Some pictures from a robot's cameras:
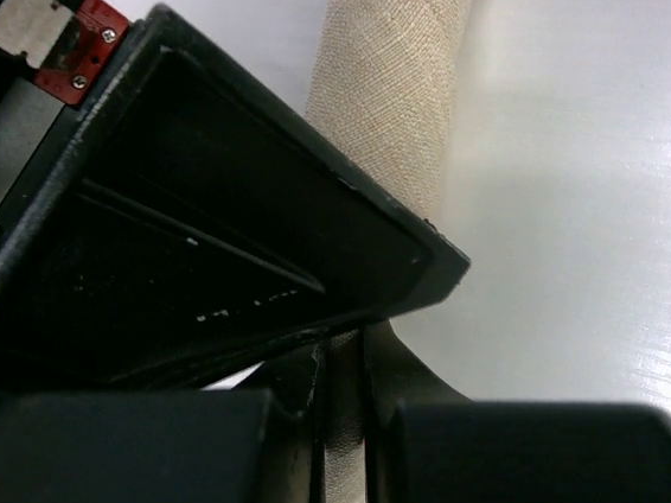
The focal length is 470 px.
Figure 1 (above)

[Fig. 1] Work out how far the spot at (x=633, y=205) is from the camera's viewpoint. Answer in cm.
11.6
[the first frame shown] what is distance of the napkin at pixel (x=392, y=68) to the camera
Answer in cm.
10.9
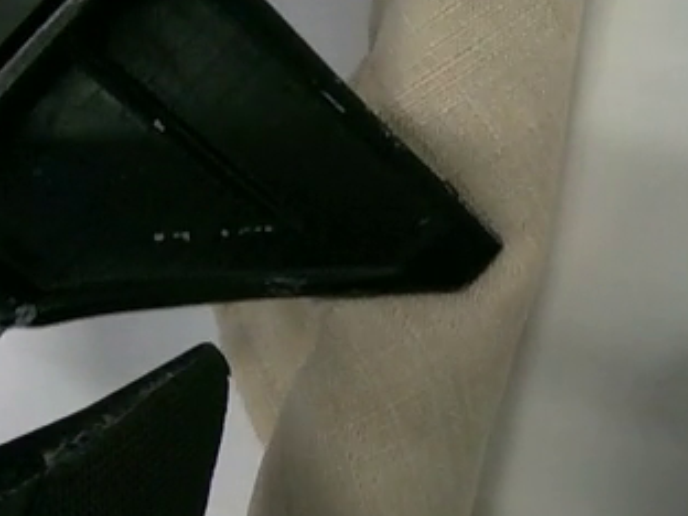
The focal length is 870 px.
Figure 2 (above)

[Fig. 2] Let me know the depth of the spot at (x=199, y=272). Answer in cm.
14.3
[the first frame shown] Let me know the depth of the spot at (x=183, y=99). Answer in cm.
6.9
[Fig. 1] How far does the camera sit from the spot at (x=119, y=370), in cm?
8.3
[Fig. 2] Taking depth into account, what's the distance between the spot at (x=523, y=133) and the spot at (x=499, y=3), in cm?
2.6
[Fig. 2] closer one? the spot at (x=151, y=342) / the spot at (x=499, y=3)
spot at (x=499, y=3)
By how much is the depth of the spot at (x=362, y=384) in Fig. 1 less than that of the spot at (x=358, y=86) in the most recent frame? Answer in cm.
9.1
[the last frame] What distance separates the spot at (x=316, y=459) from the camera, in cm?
16.4
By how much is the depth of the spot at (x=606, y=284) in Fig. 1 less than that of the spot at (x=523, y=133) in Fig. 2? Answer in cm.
4.4
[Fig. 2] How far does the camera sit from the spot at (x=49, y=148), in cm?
13.1
